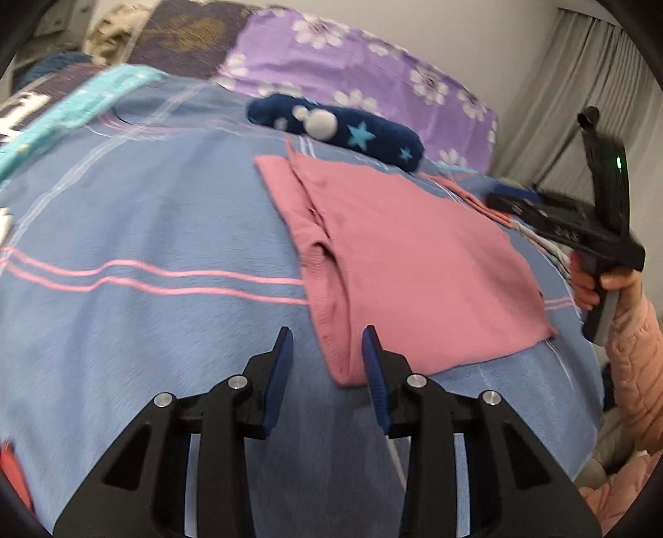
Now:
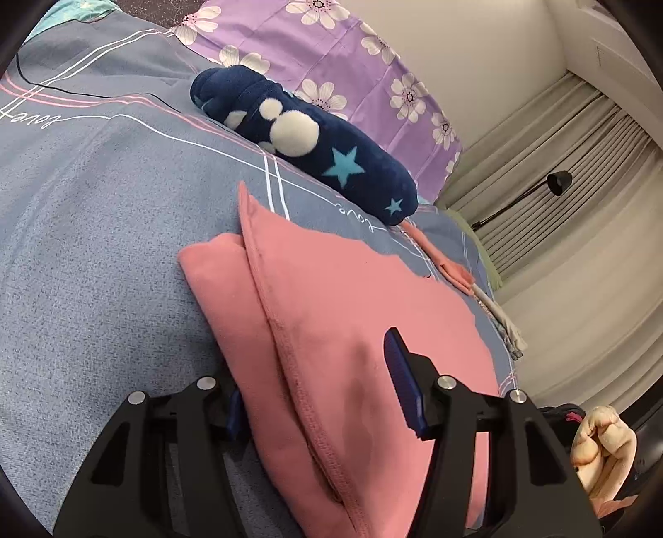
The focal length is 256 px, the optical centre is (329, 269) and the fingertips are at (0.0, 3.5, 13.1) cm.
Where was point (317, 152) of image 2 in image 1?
[339, 131]
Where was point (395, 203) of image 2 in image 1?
[405, 152]
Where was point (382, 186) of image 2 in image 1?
[389, 141]
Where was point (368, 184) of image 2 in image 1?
[379, 143]
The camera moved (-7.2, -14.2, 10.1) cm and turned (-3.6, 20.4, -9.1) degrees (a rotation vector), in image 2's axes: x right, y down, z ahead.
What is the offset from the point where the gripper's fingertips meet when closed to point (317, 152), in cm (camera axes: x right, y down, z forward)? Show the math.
Same point in image 1: (339, 131)
Lens distortion: too large to triangulate
Estimated depth ≈ 29.4 cm
Right of the camera ≈ -1.5 cm
Down from the camera ≈ -14.6 cm
From the fingertips = (right, down, depth) − fingertips = (-1.5, -14.6, 29.4) − (0.0, 3.5, 13.1) = (-1.5, -18.1, 16.3) cm
Is that point where the fingertips would close? no
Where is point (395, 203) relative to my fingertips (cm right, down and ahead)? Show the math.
Same point in image 1: (405, 152)
Lens distortion: too large to triangulate
Estimated depth ≈ 34.5 cm
Right of the camera ≈ 9.4 cm
Down from the camera ≈ -9.3 cm
From the fingertips = (right, down, depth) − fingertips = (9.4, -9.3, 34.5) − (0.0, 3.5, 13.1) = (9.4, -12.8, 21.4) cm
Is that point where the fingertips would close? no
